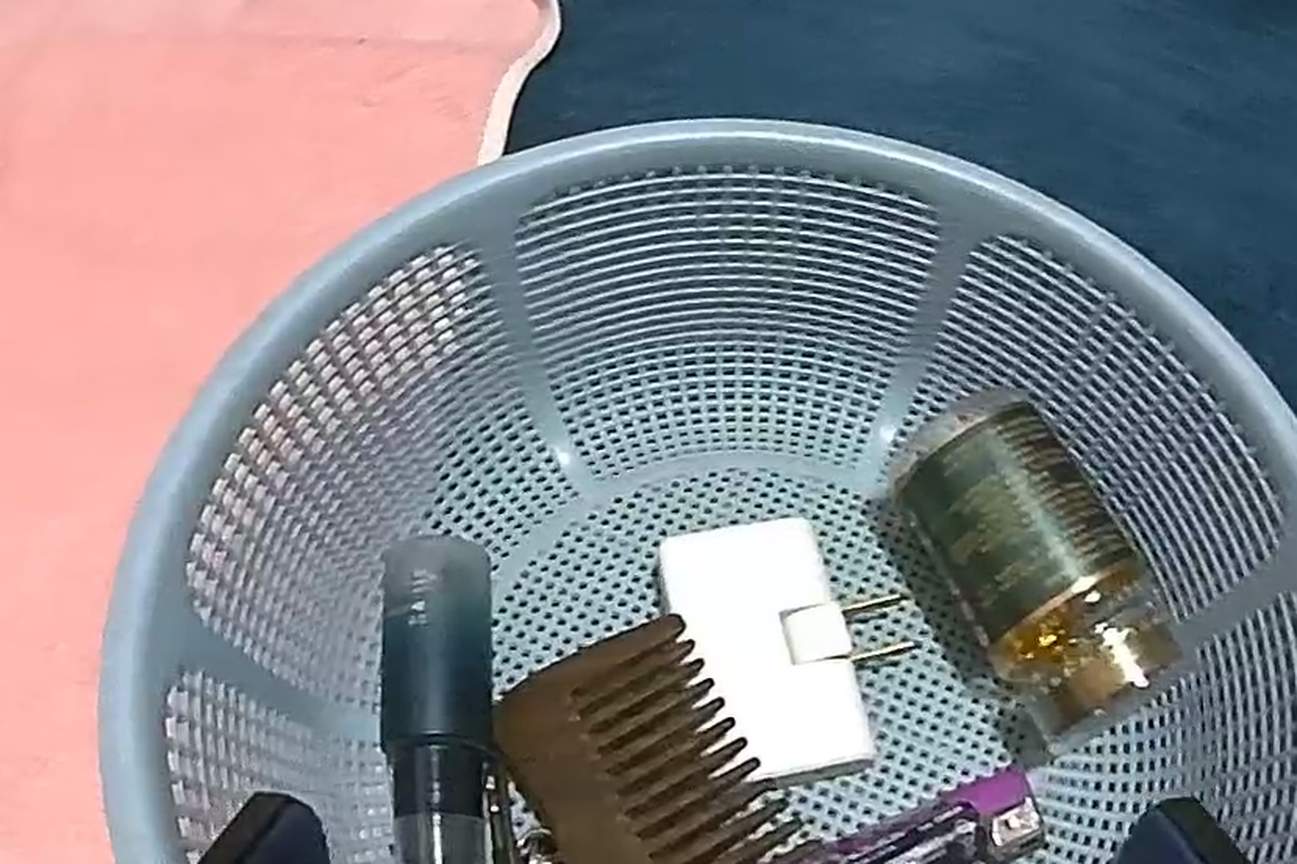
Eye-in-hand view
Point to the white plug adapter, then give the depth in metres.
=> (766,649), 0.221 m
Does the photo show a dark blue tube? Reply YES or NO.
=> YES
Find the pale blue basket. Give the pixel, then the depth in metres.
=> (305,367), 0.193 m
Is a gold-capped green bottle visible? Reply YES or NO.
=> YES
